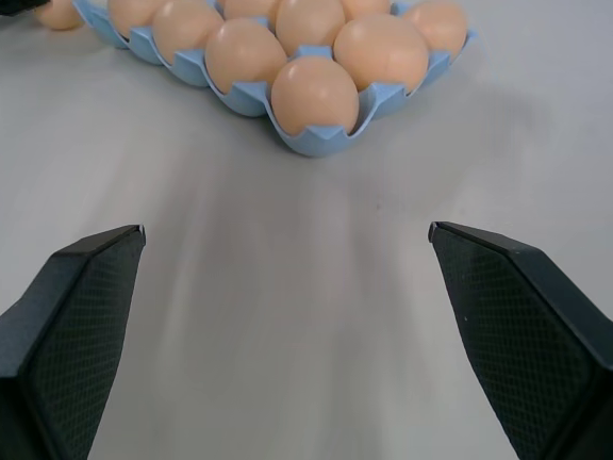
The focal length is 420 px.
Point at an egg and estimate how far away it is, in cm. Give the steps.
Position in the image: (377, 47)
Edge pixels: (334, 51), (428, 53)
Apparent size = sqrt((428 - 334)^2 + (53 - 51)^2) = 94 px
Actual size: about 4.7 cm
Depth = focal length * actual size / apparent size = 420 * 4.7 / 94 = 21.0 cm
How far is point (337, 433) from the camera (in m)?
0.124
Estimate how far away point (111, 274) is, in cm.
8.1
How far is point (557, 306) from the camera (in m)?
0.063
